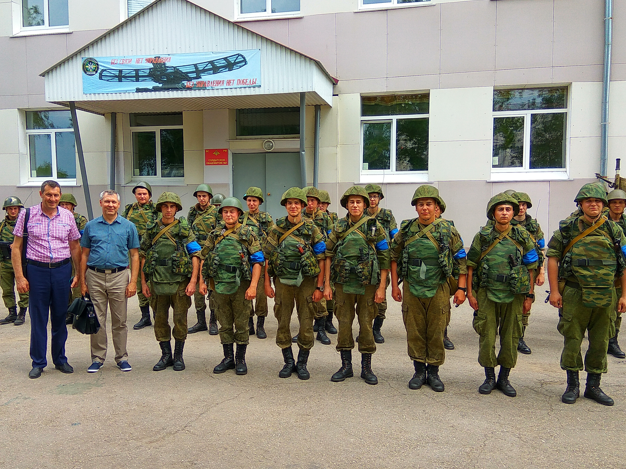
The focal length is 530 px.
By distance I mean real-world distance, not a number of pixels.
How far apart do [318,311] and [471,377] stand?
2.13 m

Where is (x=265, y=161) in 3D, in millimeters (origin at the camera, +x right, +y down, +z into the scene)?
(-1160, -1785, 13030)

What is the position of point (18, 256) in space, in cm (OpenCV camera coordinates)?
(-290, 21, 511)

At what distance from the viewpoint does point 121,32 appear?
11.0m

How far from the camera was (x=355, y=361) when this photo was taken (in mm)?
5925

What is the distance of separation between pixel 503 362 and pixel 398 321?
319 centimetres

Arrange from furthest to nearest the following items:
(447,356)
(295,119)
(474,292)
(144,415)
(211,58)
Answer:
(295,119)
(211,58)
(447,356)
(474,292)
(144,415)

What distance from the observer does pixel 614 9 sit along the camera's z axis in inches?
456

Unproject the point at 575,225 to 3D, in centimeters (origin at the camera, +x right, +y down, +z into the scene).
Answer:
(231, -8, 485)

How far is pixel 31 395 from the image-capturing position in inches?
184

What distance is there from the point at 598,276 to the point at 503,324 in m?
0.87

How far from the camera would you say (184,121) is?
43.2 ft

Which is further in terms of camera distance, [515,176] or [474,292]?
[515,176]

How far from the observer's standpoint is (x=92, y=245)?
5.29 metres

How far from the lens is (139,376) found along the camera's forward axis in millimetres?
5239

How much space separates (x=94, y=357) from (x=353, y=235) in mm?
2941

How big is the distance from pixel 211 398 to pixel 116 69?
28.4 ft

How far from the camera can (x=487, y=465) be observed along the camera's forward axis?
11.5 ft

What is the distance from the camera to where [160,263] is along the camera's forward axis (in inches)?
212

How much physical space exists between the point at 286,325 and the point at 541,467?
2.57 m

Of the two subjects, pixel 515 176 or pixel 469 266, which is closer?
pixel 469 266

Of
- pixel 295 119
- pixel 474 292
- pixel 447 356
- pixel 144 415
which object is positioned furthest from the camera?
pixel 295 119

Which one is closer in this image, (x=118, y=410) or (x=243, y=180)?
(x=118, y=410)
